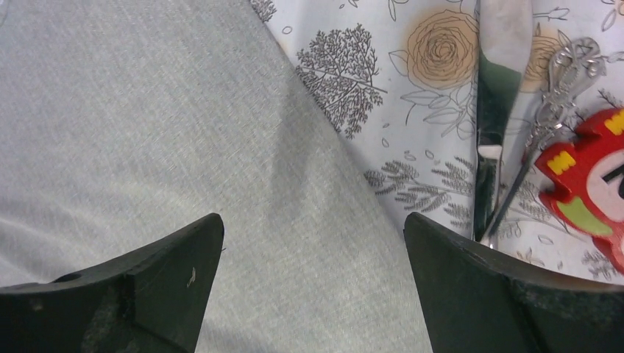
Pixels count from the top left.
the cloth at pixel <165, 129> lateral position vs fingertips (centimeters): 11 to the left
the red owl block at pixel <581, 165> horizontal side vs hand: right
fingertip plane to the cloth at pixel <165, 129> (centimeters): 10
